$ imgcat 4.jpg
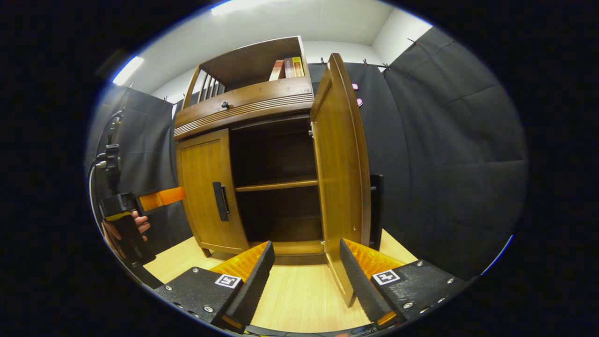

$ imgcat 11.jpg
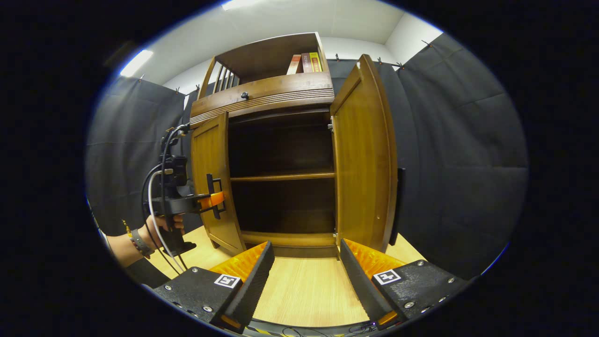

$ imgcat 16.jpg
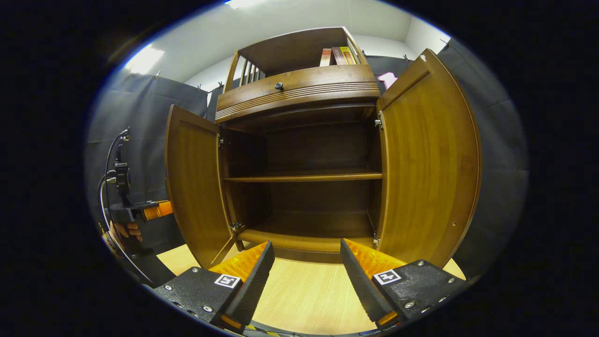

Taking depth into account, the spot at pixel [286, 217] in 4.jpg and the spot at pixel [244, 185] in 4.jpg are 45.1 centimetres apart.
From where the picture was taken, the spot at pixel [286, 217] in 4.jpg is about 85.0 centimetres away.
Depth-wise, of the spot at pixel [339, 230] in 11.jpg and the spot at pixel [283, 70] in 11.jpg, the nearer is the spot at pixel [339, 230] in 11.jpg.
